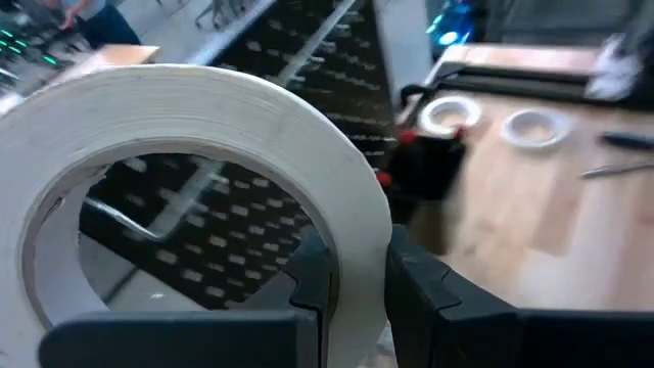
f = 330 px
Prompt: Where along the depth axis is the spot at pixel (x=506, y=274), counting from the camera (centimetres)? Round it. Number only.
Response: 47

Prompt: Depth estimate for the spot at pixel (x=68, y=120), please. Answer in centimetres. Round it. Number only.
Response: 7

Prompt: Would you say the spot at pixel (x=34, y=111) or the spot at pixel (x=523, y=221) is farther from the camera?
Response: spot at pixel (x=523, y=221)

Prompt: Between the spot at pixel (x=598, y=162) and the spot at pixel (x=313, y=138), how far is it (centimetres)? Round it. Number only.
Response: 63

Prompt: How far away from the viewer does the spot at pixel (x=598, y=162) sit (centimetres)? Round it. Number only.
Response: 53

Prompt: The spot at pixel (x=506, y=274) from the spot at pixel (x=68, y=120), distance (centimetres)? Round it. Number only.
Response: 52

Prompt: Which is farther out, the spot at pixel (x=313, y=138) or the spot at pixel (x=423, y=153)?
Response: spot at pixel (x=423, y=153)

